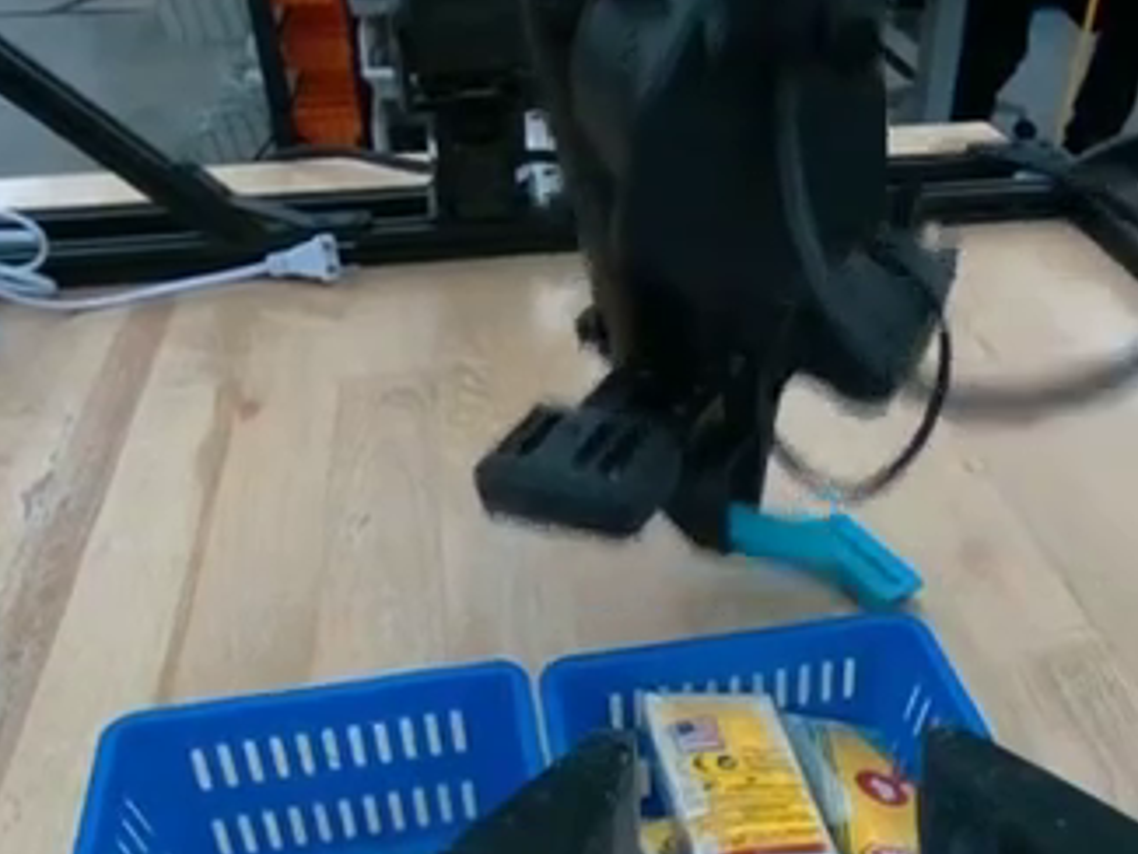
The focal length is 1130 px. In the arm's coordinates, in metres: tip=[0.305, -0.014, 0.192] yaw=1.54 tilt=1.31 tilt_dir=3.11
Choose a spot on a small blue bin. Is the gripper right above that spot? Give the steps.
Small blue bin: pixel (852, 670)
Spot straight below the gripper: below the picture
Offset right in the picture ≈ 0.043 m
Offset up in the picture ≈ 0.178 m
Picture right, in the arm's axes = (cos(yaw), sin(yaw)) = (cos(1.54), sin(1.54)) = (0.031, 1.000)
Picture up, in the arm's axes = (-sin(yaw), cos(yaw)) = (-1.000, 0.031)
Move = offset right × picture right + offset up × picture up = 0.043 × (0.031, 1.000) + 0.178 × (-1.000, 0.031) = (-0.177, 0.049) m
Target = tip + move = (0.305, -0.014) + (-0.177, 0.049) = (0.128, 0.035) m
Distance to move = √((-0.177)² + 0.049²) = 0.184 m
Lined up (within 0.02 m)? 0.184 ≥ 0.02, so no
